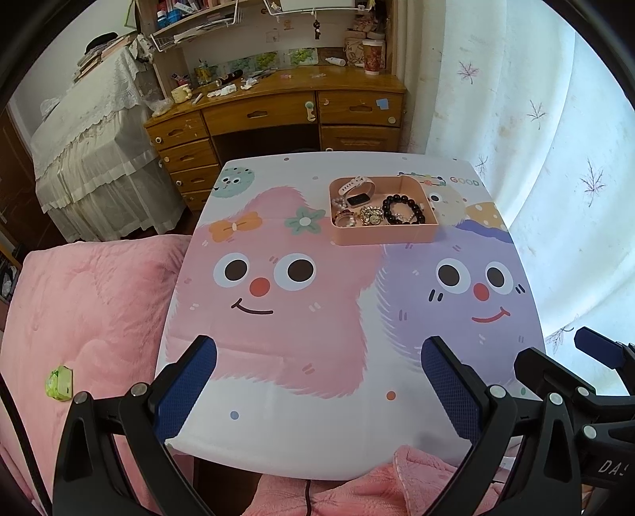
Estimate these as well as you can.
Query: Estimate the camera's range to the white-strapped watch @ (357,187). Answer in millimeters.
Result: Approx. 417 mm.
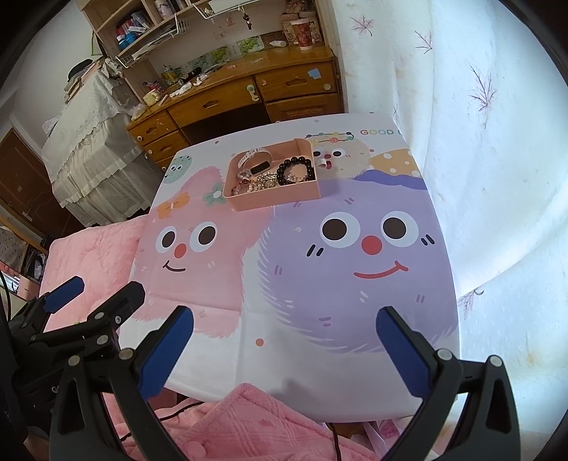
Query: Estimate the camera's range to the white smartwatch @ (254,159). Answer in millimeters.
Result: Approx. 456 mm.
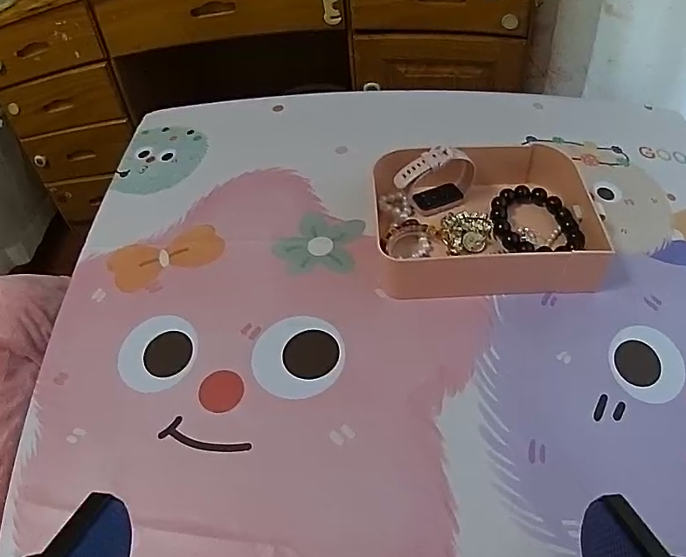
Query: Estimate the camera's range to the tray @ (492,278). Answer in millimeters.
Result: Approx. 397 mm.
